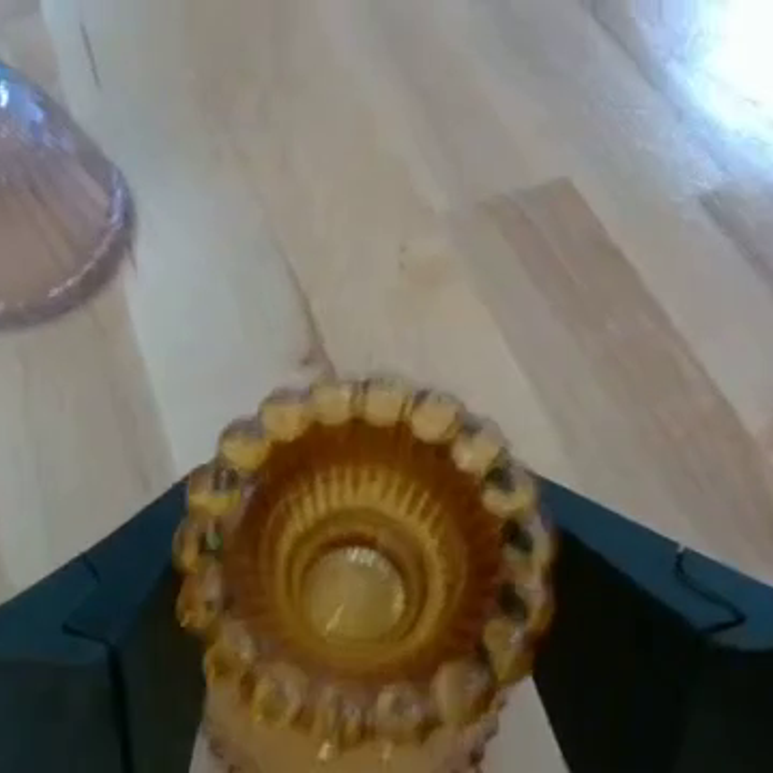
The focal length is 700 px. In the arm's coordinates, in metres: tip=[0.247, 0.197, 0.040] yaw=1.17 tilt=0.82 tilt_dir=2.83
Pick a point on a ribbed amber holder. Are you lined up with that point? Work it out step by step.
Ribbed amber holder: at (363, 537)
Going straight down, the gripper lands at: (373, 500)
Gap right in the image ≈ -0.001 m
Gap up in the image ≈ -0.010 m
Image right, in the arm's axes = (cos(yaw), sin(yaw)) = (cos(1.17), sin(1.17)) = (0.390, 0.921)
Image up, in the arm's axes = (-sin(yaw), cos(yaw)) = (-0.921, 0.390)
Move = gap right · image right + gap up · image up = -0.001 · (0.390, 0.921) + (-0.010) · (-0.921, 0.390) = (0.009, -0.005) m
New position = tip + move = (0.247, 0.197) + (0.009, -0.005) = (0.256, 0.192) m
Length of the move = √(0.009² + (-0.005)²) = 0.010 m
Lined up (within 0.02 m)? 0.010 < 0.02, so yes
